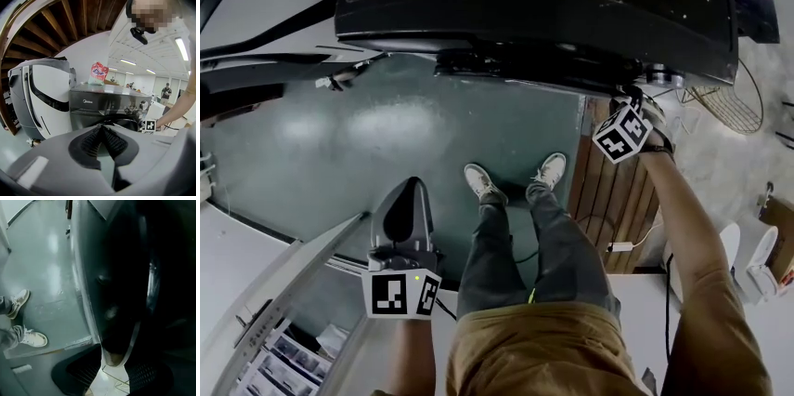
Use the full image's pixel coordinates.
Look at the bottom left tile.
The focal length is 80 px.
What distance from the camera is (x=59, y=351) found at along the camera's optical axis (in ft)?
1.810

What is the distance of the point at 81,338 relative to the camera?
0.596 meters

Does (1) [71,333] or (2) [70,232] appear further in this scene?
(2) [70,232]

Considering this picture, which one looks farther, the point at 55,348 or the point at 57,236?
the point at 57,236

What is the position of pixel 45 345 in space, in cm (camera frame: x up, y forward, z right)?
(-35.2, 54.2, -42.3)

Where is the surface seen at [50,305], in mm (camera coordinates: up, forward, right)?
(-57, 641, -391)

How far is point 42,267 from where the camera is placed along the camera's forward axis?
2.425ft

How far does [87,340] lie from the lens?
1.948ft

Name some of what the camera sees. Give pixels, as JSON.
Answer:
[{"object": "handle lip", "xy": [116, 350]}]

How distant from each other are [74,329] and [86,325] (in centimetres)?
9.5

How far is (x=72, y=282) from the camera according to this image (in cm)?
74.1

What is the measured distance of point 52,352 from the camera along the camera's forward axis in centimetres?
54.2

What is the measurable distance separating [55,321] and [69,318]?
114mm

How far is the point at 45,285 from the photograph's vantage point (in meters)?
0.689

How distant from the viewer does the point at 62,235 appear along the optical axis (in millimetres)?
943

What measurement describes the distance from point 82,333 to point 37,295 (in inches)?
19.54

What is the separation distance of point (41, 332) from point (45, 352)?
162 mm

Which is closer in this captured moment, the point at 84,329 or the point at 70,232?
the point at 84,329
